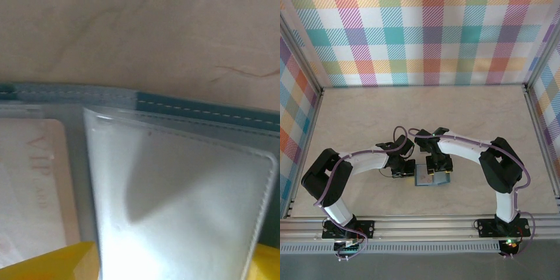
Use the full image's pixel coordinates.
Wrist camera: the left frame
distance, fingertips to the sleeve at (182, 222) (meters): 0.017
